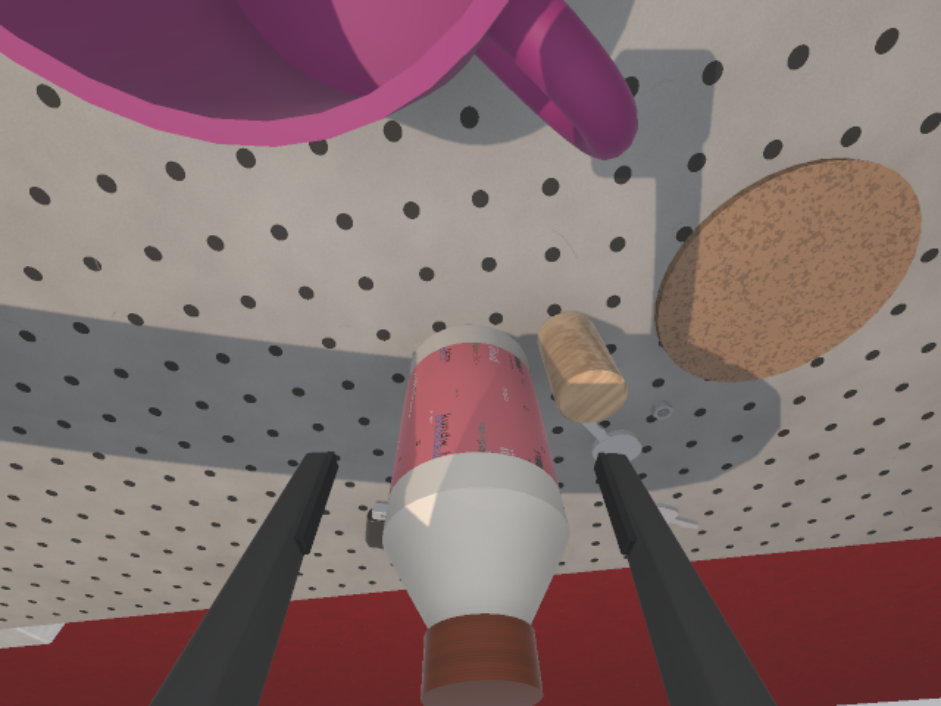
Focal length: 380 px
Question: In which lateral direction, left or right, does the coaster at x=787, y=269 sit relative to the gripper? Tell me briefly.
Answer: Right, judging by the image.

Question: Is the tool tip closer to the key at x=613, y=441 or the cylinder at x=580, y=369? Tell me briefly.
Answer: The cylinder is the closer one.

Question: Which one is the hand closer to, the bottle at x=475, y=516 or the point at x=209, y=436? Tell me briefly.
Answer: It would be the bottle at x=475, y=516.

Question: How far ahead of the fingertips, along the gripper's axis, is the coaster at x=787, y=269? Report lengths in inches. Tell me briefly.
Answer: Still 2.8 inches.

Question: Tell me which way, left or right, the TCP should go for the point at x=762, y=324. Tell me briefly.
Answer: That's right.

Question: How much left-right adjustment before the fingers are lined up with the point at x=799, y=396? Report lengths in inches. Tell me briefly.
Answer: From here, 7.2 inches right.

